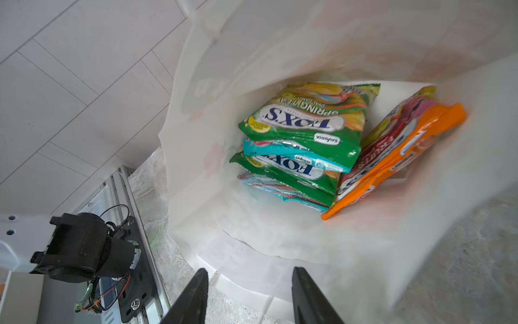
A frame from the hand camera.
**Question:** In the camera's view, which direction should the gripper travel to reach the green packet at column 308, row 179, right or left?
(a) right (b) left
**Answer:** (a)

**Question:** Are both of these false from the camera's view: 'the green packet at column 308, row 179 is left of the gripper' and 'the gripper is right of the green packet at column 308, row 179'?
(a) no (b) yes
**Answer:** (b)

